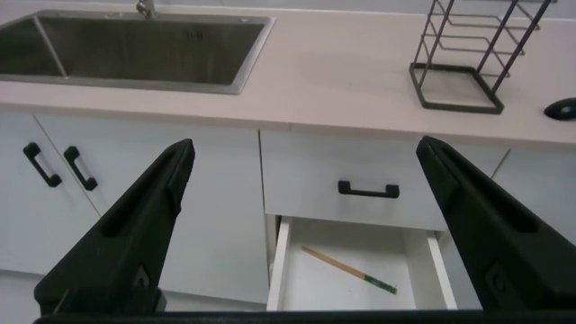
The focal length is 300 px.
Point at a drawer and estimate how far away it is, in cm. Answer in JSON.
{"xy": [392, 252], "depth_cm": 71.8}
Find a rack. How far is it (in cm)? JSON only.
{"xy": [459, 107], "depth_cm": 44.7}
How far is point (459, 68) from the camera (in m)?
0.549
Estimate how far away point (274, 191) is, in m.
0.537
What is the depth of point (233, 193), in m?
0.553
